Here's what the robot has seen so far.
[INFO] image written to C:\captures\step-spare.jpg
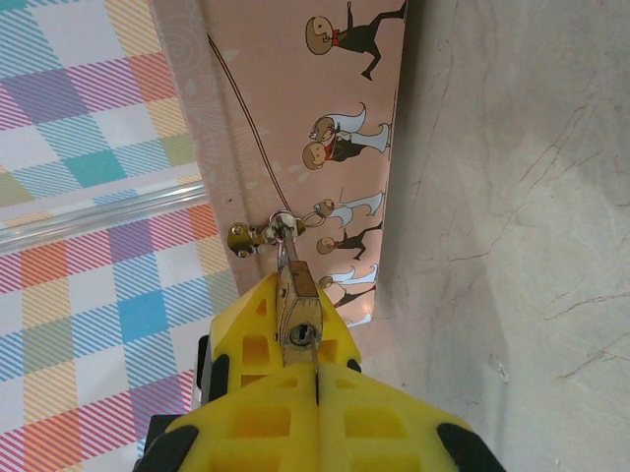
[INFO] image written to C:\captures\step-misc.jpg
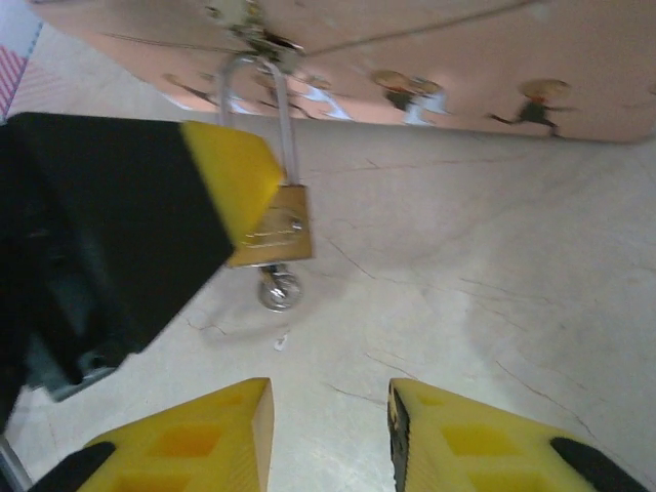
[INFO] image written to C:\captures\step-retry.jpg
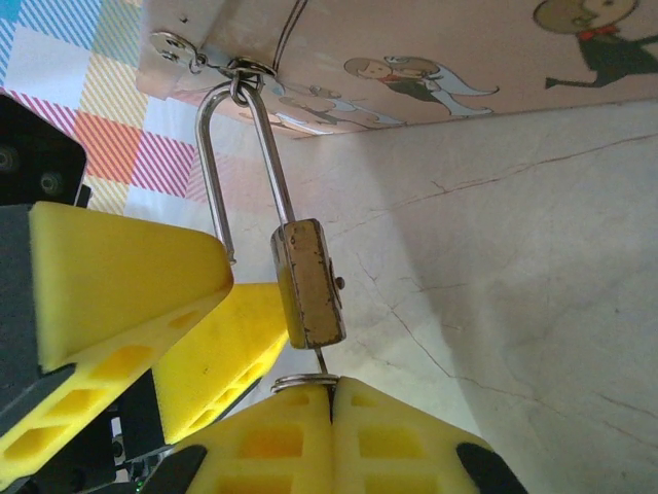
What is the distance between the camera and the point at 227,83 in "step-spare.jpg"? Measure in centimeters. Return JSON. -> {"value_cm": 14.3}
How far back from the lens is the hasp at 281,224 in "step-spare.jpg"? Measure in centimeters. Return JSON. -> {"value_cm": 18.7}
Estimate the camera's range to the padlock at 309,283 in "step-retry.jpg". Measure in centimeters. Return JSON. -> {"value_cm": 9.1}
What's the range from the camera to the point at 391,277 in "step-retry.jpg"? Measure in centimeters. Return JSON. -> {"value_cm": 13.2}
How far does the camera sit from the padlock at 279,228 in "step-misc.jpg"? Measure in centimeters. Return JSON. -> {"value_cm": 13.5}
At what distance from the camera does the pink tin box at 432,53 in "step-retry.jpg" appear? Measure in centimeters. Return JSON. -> {"value_cm": 8.1}
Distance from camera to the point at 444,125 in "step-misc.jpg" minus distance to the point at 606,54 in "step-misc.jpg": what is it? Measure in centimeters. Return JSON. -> {"value_cm": 6.2}
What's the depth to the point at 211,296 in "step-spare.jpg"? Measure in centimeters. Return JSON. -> {"value_cm": 78.9}
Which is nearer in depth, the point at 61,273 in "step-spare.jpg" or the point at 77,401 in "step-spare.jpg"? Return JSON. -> {"value": "point at 77,401 in \"step-spare.jpg\""}
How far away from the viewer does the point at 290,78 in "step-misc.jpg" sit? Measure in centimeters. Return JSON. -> {"value_cm": 15.3}
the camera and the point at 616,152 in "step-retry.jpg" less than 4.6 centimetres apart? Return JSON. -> {"value": false}
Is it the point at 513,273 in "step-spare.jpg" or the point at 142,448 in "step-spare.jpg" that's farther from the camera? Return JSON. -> {"value": "point at 142,448 in \"step-spare.jpg\""}
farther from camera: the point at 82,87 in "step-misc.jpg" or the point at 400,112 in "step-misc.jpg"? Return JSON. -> {"value": "point at 82,87 in \"step-misc.jpg\""}
